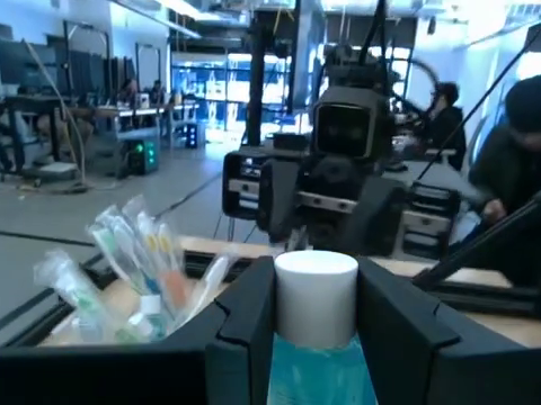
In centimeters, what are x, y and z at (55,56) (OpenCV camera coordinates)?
(-248.7, -169.0, 427.1)

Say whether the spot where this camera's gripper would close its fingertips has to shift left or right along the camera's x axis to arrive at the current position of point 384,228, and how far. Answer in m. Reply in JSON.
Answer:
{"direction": "right", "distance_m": 0.066}

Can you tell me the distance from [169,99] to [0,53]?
2.031 meters

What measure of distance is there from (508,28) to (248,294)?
582.0 cm

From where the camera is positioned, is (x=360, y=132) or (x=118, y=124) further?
(x=118, y=124)

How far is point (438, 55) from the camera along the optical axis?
488.4 centimetres

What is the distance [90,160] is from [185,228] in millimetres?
2116

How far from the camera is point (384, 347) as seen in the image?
0.079 m

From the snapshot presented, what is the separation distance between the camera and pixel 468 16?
4682 millimetres

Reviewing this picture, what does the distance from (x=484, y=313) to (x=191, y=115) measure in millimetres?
5339

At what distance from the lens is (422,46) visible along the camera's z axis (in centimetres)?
491.3

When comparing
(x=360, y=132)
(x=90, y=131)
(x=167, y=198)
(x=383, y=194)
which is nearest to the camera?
(x=383, y=194)

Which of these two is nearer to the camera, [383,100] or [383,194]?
[383,194]

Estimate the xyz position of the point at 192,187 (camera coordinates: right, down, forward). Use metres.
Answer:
(-0.919, -0.178, 4.323)

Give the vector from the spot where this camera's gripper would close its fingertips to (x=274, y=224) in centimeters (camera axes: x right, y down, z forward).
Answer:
(-1.0, -0.6, 11.9)

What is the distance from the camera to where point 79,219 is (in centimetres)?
320.3

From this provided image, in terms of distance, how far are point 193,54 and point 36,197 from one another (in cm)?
293.3

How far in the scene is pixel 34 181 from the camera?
401.4 centimetres

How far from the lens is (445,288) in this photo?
62.1 cm

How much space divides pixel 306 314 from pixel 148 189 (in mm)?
4288

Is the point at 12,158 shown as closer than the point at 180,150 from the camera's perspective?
Yes

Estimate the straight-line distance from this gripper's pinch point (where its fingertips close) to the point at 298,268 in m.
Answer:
0.020

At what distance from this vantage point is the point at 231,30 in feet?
17.617

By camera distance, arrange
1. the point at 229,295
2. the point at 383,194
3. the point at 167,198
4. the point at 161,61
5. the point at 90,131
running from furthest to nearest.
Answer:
the point at 161,61
the point at 90,131
the point at 167,198
the point at 383,194
the point at 229,295

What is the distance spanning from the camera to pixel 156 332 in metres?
0.382

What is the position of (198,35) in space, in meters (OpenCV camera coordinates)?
(-1.032, -2.416, 5.299)

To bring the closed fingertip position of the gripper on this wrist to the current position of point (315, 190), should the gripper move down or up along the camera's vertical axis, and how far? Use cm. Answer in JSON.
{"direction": "up", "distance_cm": 2.9}
